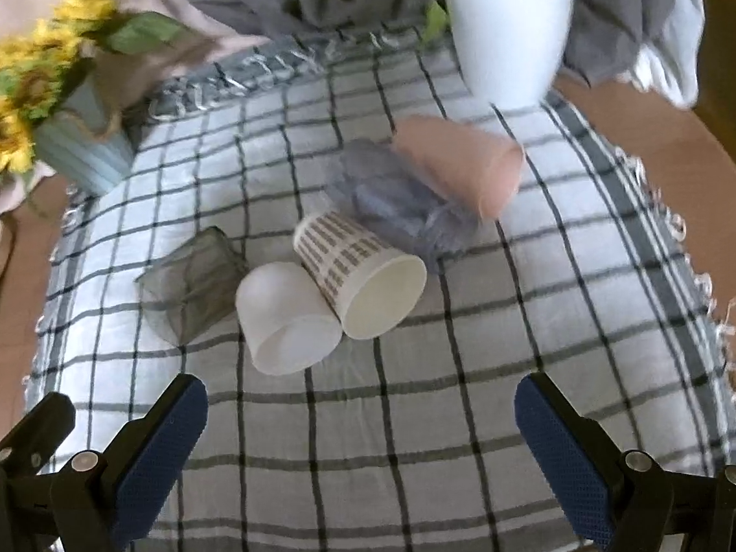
1. From the camera's view, can you rule out the white cup at pixel (x=284, y=319) being to the right of the pink cup at pixel (x=465, y=162)?
yes
2. Poking the square smoky grey cup at pixel (x=193, y=279) so it moves toward the image's vertical centre line: left or right side?
left
3. Quick one: tapping the patterned paper cup at pixel (x=361, y=266) to move it nearer the square smoky grey cup at pixel (x=193, y=279). right or left side, as seen in the image?
right
